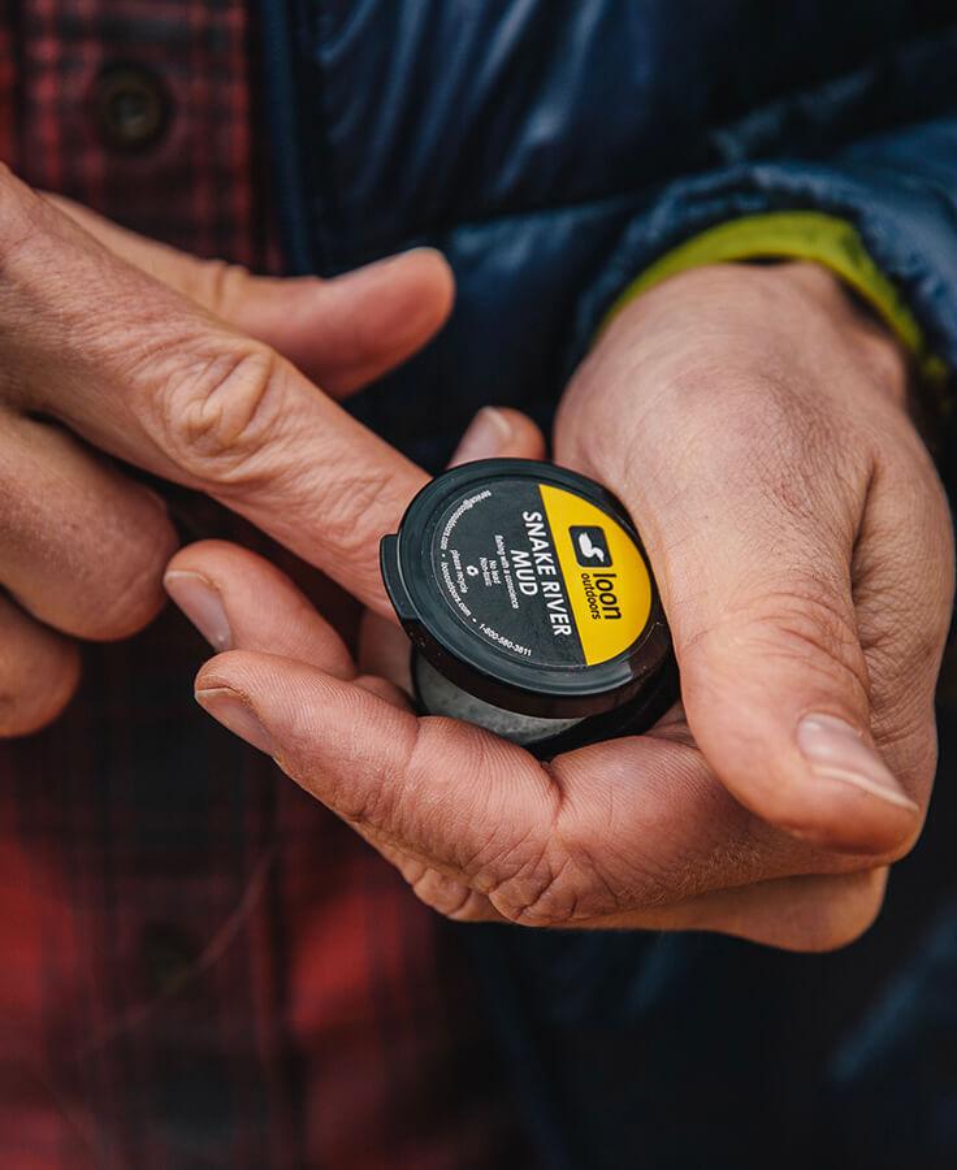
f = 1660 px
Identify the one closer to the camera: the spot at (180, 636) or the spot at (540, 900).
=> spot at (540, 900)
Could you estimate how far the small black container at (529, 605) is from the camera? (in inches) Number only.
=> 8.5
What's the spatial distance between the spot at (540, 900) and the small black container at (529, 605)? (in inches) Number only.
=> 1.5
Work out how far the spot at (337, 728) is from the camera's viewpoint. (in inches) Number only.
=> 7.8
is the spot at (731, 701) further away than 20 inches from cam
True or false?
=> False.
